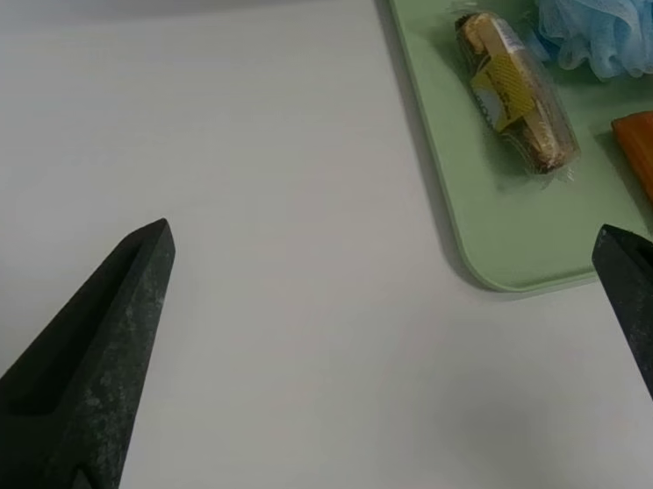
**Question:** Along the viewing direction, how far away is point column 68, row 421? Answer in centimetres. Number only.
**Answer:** 7.4

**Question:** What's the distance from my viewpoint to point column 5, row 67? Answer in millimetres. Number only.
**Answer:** 346

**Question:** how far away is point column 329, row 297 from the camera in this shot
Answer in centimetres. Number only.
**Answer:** 33.3

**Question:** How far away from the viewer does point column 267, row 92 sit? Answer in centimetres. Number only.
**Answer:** 36.5

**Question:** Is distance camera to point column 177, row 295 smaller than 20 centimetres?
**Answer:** nope

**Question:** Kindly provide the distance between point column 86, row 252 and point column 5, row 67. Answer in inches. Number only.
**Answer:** 5.0

